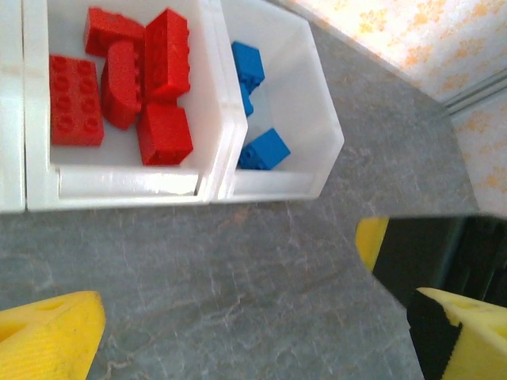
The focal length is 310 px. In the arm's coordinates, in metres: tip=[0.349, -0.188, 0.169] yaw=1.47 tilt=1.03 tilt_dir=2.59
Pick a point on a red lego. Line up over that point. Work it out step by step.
Red lego: pixel (76, 118)
Going straight down, the gripper lands at: (121, 321)
Error right in the picture ≈ -0.058 m
Error up in the picture ≈ 0.130 m
Picture right, in the arm's axes = (cos(yaw), sin(yaw)) = (cos(1.47), sin(1.47)) = (0.101, 0.995)
Picture up, in the arm's axes = (-sin(yaw), cos(yaw)) = (-0.995, 0.101)
Move = error right × picture right + error up × picture up = -0.058 × (0.101, 0.995) + 0.130 × (-0.995, 0.101) = (-0.135, -0.045) m
New position = tip + move = (0.349, -0.188) + (-0.135, -0.045) = (0.214, -0.233) m
Length of the move = √((-0.135)² + (-0.045)²) = 0.142 m
Lined up before moving (within 0.02 m)? 0.142 ≥ 0.02, so no
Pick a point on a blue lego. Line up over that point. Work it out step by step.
Blue lego: pixel (249, 67)
Going straight down, the gripper lands at: (121, 321)
Error right in the picture ≈ 0.075 m
Error up in the picture ≈ 0.238 m
Picture right, in the arm's axes = (cos(yaw), sin(yaw)) = (cos(1.47), sin(1.47)) = (0.101, 0.995)
Picture up, in the arm's axes = (-sin(yaw), cos(yaw)) = (-0.995, 0.101)
Move = error right × picture right + error up × picture up = 0.075 × (0.101, 0.995) + 0.238 × (-0.995, 0.101) = (-0.229, 0.099) m
New position = tip + move = (0.349, -0.188) + (-0.229, 0.099) = (0.120, -0.089) m
Length of the move = √((-0.229)² + 0.099²) = 0.249 m
Lined up before moving (within 0.02 m)? 0.249 ≥ 0.02, so no
